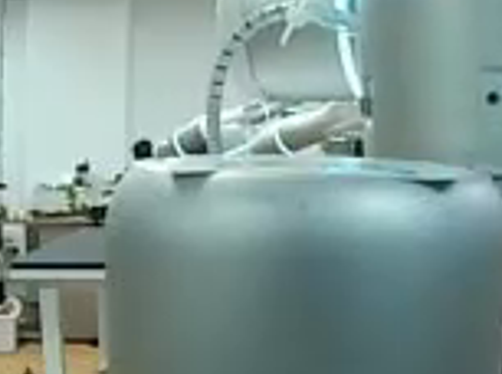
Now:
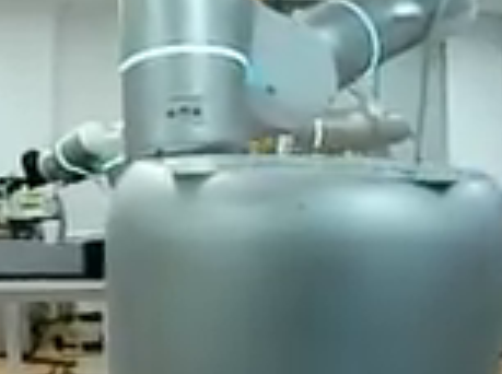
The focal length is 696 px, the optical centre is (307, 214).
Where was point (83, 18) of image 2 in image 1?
[156, 6]
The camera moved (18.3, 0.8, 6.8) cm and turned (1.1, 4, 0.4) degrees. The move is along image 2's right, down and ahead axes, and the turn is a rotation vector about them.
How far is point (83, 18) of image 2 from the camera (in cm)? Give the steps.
Match in image 1: (156, 6)
Lens distortion: too large to triangulate
Depth ~ 499.8 cm
